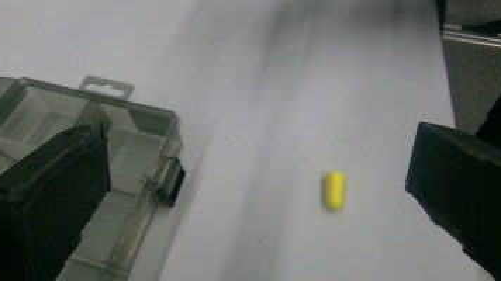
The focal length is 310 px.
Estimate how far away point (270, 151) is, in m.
0.235
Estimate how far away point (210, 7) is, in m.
0.334
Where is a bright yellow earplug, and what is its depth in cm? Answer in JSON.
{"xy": [335, 177], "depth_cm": 20.9}
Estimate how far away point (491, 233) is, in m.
0.065
